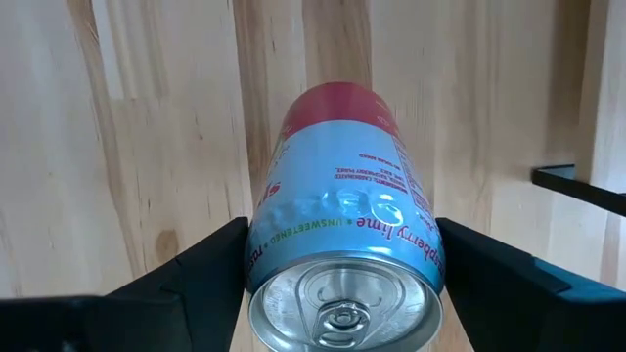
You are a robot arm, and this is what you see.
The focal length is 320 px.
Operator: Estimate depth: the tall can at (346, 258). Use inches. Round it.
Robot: 3
